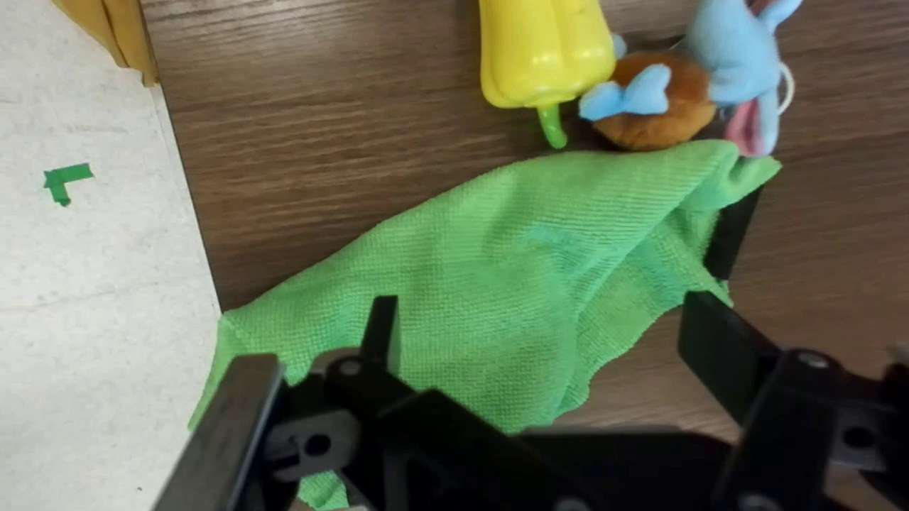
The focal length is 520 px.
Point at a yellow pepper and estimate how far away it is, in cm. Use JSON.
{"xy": [547, 57], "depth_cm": 17.4}
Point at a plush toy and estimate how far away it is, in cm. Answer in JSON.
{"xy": [648, 108], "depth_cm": 17.8}
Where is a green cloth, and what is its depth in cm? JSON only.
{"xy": [537, 263], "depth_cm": 19.7}
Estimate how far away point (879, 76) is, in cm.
23.1
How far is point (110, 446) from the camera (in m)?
0.96
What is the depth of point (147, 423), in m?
0.96
